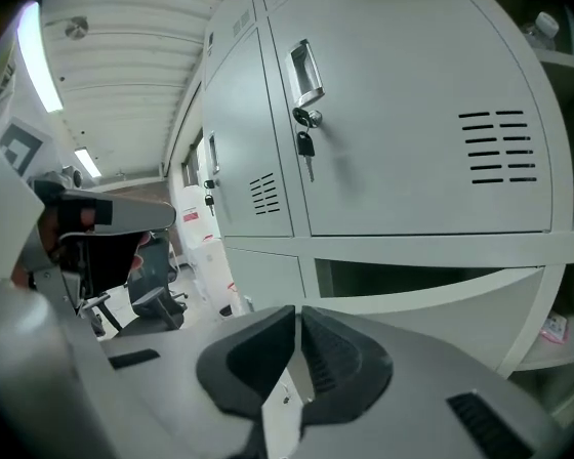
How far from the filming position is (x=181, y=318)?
93.6cm

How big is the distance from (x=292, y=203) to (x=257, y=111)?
16.8cm

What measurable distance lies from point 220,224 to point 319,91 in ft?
1.229

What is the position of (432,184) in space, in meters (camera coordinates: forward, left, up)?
(0.097, -0.122, 0.038)

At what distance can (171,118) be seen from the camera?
1.987 meters

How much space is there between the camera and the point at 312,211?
19.3 centimetres

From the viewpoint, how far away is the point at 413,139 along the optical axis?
0.320ft

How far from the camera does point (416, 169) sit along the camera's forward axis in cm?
10.3

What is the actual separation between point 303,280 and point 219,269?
51.85 inches

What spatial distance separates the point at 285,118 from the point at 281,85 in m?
0.055

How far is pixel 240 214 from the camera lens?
321 millimetres

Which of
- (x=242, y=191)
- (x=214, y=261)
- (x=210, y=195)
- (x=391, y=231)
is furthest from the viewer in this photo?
(x=214, y=261)

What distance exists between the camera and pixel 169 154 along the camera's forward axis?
2849mm

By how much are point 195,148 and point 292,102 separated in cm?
324.7

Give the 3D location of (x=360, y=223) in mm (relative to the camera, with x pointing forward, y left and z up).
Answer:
(153, -77, 6)

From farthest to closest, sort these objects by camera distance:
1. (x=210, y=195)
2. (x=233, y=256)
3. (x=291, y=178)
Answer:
(x=233, y=256), (x=210, y=195), (x=291, y=178)

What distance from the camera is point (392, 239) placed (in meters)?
0.132

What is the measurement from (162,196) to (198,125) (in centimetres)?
247.6

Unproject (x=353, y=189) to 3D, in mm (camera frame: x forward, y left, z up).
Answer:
(150, -68, 42)

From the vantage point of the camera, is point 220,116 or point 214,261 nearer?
point 220,116

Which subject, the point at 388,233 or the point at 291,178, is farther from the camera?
the point at 291,178

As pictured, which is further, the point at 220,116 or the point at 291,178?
the point at 220,116

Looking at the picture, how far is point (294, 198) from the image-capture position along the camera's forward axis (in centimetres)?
20.8
